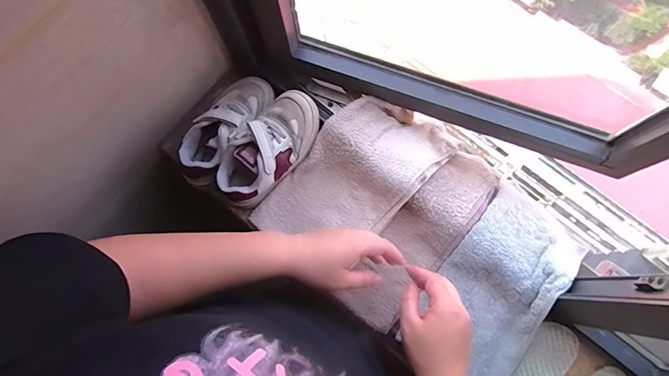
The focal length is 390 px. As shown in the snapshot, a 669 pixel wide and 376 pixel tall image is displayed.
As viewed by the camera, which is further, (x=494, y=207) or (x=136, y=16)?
(x=494, y=207)

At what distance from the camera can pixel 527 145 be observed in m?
0.588

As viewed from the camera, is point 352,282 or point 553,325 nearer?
point 352,282

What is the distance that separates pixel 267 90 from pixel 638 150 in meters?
0.515

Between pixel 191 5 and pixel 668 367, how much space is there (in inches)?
30.98

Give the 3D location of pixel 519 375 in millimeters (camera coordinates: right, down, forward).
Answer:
(258, 263, 537)

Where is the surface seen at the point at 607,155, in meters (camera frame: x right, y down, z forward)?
(0.374, -0.044, 0.531)

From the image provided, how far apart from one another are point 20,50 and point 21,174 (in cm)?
15.9

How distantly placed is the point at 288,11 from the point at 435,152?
28.8 cm

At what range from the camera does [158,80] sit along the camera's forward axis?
543 mm

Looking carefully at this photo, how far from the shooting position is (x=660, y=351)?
563 mm

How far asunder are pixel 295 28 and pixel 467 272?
42.0 centimetres

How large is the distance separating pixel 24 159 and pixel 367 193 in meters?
0.426

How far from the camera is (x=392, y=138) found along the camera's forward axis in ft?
1.904

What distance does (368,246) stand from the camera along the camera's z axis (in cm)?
45.2

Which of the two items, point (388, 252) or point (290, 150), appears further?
point (290, 150)

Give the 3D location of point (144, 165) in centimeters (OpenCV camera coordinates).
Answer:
(-31.2, -3.6, 64.2)

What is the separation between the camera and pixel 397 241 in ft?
1.888

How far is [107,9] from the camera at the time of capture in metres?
0.417

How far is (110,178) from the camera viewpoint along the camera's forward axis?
596mm

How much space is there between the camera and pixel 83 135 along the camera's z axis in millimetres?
496

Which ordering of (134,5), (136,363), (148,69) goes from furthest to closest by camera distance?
(148,69) > (134,5) > (136,363)

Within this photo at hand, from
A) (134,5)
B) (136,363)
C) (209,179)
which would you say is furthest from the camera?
(209,179)
